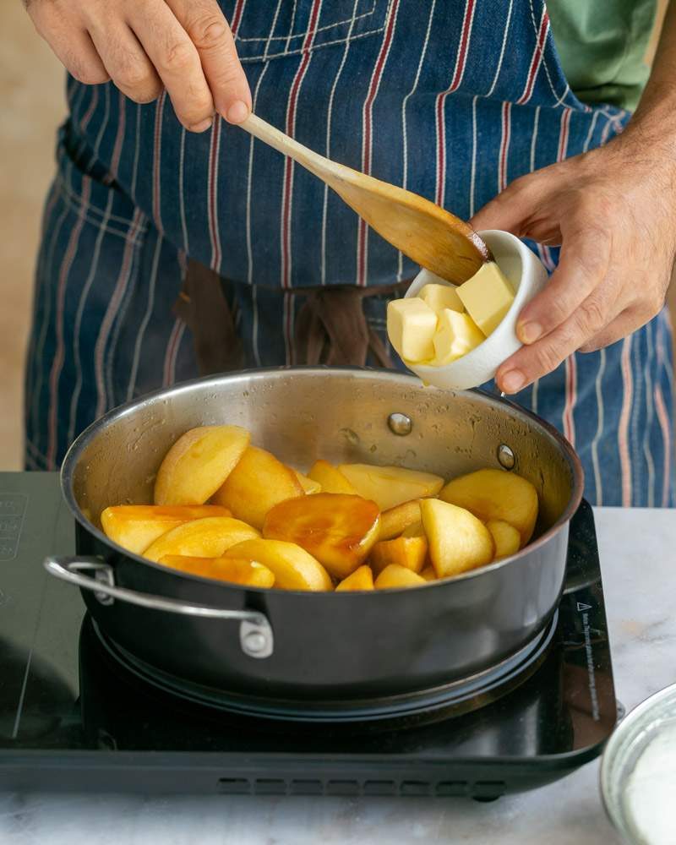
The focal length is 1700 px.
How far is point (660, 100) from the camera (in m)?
1.084
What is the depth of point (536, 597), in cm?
83.6
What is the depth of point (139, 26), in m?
0.940
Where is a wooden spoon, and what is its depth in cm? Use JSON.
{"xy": [391, 210], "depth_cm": 95.7}
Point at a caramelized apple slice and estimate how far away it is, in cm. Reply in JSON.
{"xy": [149, 521], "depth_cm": 89.9}
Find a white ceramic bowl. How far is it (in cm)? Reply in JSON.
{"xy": [505, 332], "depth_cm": 90.0}
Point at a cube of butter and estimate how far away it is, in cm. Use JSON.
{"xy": [487, 297], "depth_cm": 91.0}
